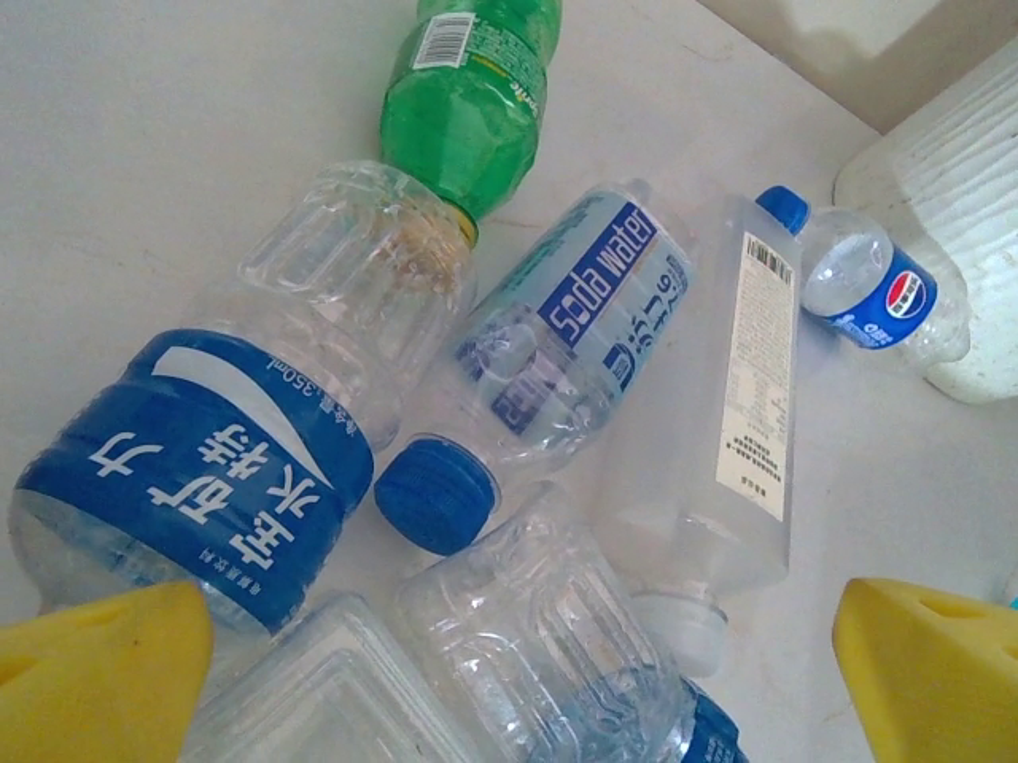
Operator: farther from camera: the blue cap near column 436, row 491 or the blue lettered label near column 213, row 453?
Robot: The blue cap is further away.
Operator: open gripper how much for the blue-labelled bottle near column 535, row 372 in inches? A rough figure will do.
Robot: roughly 2 inches
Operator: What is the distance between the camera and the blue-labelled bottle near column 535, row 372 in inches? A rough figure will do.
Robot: Maybe 7 inches.
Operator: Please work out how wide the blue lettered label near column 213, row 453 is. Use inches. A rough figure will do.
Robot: I'd estimate 2 inches.
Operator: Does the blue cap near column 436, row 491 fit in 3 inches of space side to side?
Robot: yes
